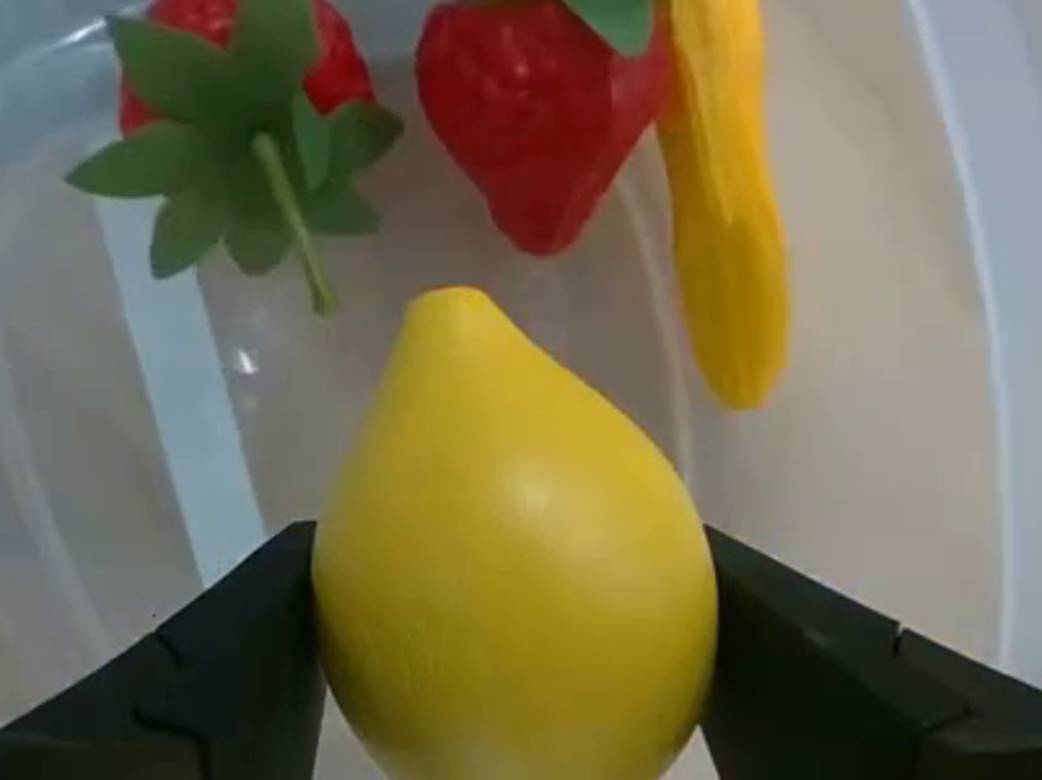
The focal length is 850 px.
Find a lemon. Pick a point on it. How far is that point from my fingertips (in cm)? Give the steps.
Where the fingertips would meet: pixel (523, 563), depth ≈ 10.9 cm
Lemon: pixel (511, 558), depth ≈ 8.0 cm
Ahead = object depth - fingertip depth = 8.0 - 10.9 = -2.9 cm
Right of the fingertips ≈ -0.4 cm
Down from the fingertips ≈ -0.5 cm
Total distance = √(ahead² + right² + down²) = √((-2.9)² + (-0.4)² + (-0.5)²) = 3.0 cm
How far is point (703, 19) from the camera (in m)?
0.109
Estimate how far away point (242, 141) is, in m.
0.105
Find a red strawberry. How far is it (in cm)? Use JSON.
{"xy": [195, 6], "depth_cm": 9.8}
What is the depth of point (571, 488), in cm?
8.3
